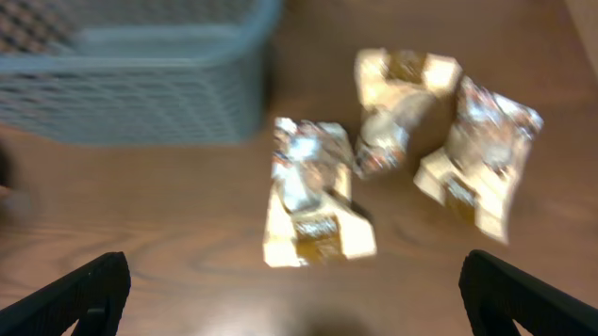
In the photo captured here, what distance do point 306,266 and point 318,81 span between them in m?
0.32

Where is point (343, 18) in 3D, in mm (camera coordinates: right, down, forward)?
(87, -292, 592)

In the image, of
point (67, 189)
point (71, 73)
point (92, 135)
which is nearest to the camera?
point (71, 73)

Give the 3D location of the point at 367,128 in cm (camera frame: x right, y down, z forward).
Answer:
(11.2, -6.5, 50.2)

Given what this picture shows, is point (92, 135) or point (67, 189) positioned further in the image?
point (67, 189)

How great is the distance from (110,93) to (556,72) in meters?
0.70

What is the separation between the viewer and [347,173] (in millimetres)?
491

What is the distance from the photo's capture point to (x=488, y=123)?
18.07 inches

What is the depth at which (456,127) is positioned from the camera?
19.95 inches

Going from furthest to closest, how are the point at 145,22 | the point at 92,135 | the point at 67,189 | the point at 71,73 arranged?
the point at 145,22
the point at 67,189
the point at 92,135
the point at 71,73

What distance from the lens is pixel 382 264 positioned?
17.67 inches

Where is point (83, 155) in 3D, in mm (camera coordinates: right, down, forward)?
(-364, -21, 510)

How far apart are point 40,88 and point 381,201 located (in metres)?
0.44

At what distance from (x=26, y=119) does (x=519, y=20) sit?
32.00 inches

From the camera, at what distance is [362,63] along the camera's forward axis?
50.3 cm

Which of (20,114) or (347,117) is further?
(347,117)

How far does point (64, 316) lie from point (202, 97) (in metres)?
0.27

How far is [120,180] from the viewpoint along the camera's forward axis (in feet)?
1.62

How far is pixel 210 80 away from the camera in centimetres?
28.6

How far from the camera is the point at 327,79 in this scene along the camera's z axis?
0.55 m

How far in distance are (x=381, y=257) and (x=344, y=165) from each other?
0.490 feet

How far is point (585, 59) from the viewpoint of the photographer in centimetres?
55.5

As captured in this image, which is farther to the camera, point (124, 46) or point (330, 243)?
point (124, 46)
